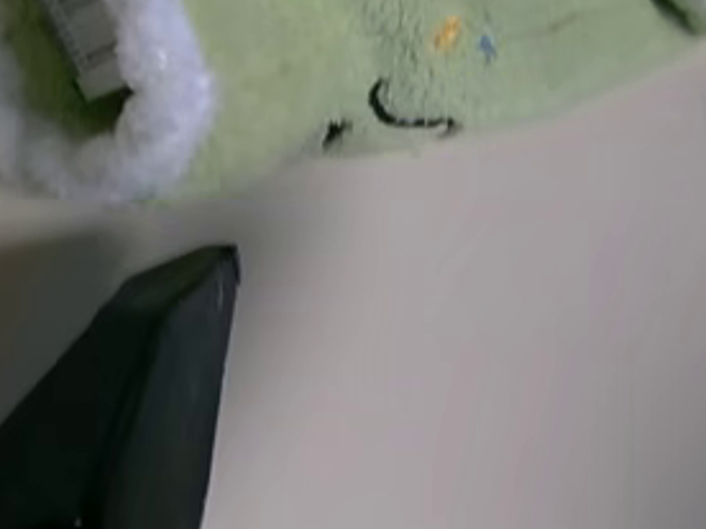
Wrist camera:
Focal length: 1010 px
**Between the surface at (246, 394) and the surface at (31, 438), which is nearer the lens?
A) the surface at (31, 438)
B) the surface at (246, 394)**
A)

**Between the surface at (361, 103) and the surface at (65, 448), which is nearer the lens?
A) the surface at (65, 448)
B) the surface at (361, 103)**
A)

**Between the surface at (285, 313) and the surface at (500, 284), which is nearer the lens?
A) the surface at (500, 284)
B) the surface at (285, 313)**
B)

